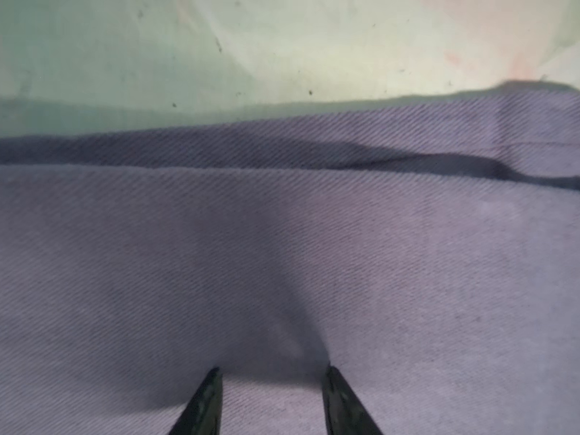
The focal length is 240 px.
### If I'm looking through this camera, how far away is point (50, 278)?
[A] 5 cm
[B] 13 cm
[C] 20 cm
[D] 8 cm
[D]

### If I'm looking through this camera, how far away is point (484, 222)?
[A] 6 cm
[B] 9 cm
[B]

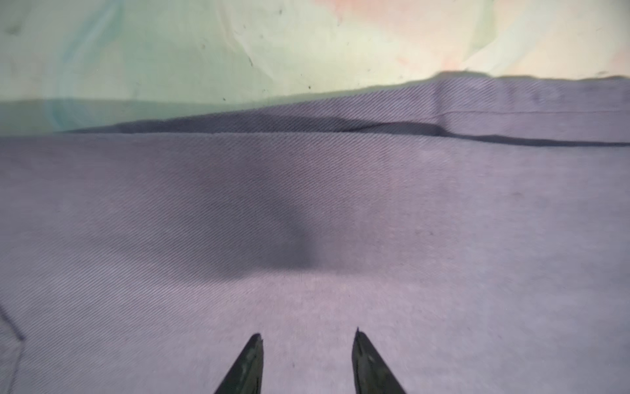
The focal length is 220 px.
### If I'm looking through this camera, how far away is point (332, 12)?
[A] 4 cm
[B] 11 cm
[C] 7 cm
[B]

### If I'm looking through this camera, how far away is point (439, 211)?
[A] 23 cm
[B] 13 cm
[B]

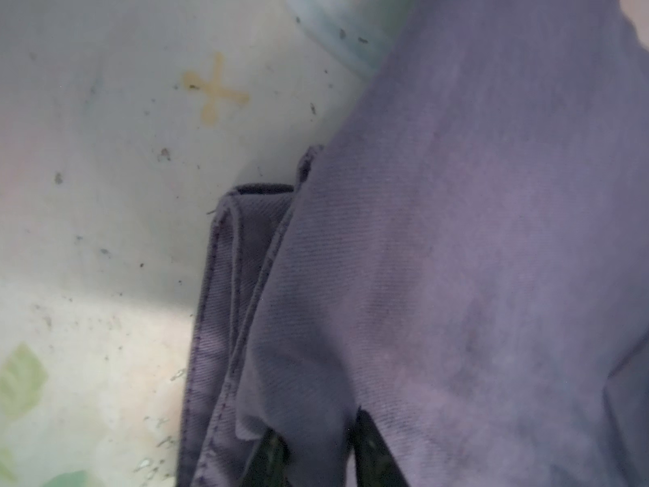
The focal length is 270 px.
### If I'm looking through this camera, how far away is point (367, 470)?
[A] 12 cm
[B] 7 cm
[B]

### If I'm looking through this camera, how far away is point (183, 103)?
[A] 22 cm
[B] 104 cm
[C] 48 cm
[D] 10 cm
[D]

